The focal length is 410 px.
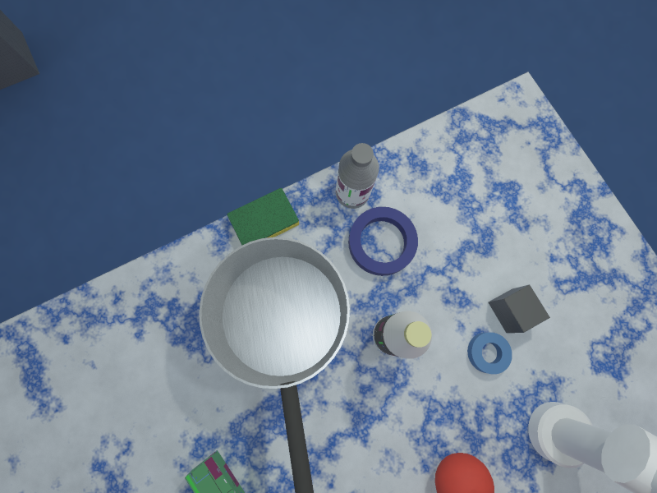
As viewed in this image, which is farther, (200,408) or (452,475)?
(200,408)

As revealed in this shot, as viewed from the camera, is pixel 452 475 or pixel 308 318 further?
pixel 308 318

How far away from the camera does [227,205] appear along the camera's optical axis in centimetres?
141.7

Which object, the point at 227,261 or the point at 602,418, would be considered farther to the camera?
the point at 602,418

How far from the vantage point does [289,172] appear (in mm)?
1451

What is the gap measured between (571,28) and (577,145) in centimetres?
123.1

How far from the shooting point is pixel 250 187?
143.4 cm

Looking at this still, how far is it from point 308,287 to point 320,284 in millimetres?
21

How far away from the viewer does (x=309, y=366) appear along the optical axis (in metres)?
0.635

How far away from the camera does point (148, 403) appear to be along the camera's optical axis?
24.40 inches

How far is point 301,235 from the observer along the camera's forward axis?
2.247 feet

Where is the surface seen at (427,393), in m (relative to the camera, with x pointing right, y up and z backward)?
(0.154, -0.230, -0.635)

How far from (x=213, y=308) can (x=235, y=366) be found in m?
0.089

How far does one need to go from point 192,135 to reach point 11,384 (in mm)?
1046

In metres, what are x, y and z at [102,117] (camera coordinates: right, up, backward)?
(-0.820, 0.466, -1.475)

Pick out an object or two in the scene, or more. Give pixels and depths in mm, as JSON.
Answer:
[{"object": "bottle", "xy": [402, 334], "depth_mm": 501}, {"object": "pot", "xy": [276, 324], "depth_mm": 647}]

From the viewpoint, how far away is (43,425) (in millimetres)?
609

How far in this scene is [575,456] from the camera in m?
0.547
